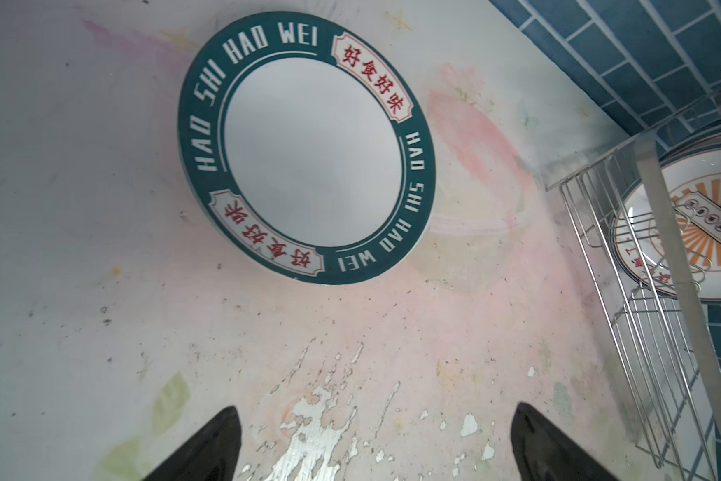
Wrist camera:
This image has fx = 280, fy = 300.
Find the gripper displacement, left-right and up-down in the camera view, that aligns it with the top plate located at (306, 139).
Left by 5.0 centimeters and up by 6.7 centimeters

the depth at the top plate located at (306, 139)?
21.4 centimeters

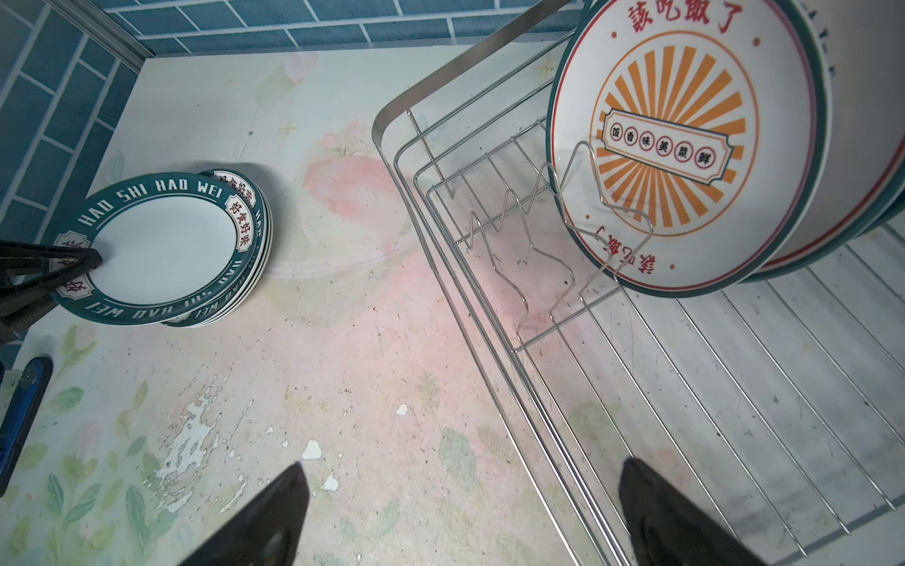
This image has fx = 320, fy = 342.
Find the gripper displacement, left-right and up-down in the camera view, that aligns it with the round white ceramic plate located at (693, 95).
Right by 13.1 centimeters and up by 10.1 centimeters

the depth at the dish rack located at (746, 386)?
25.2 centimeters

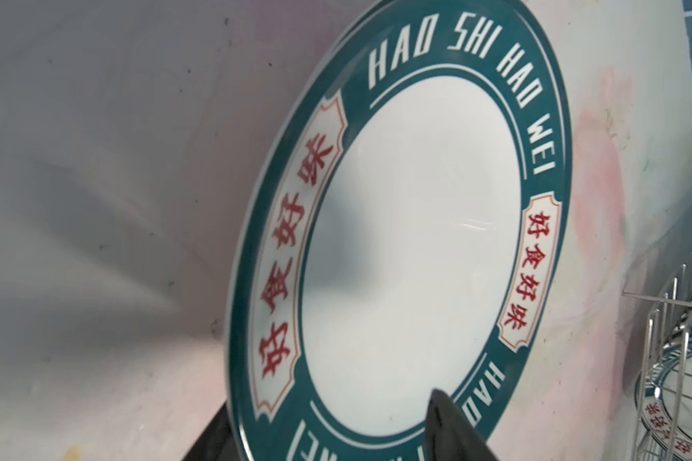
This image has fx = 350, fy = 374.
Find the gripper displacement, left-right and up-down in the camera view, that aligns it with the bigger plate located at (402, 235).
Right by 2.8 centimeters and up by 1.5 centimeters

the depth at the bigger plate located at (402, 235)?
13.9 centimeters

